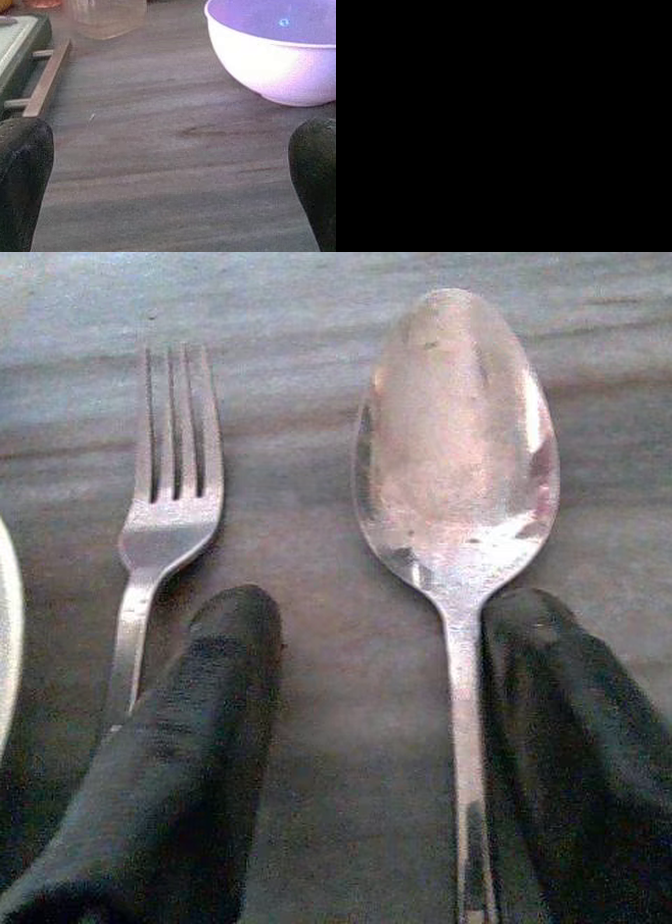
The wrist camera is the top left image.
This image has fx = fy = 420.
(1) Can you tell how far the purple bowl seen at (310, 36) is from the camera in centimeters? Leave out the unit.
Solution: 32.5
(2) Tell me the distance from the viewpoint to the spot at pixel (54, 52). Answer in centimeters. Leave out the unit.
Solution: 34.7
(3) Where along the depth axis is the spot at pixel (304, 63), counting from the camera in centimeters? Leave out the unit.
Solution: 23.8
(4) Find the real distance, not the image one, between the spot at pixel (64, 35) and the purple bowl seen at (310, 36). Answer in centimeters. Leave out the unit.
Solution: 24.1
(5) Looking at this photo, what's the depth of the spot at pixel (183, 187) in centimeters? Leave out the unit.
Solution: 22.5
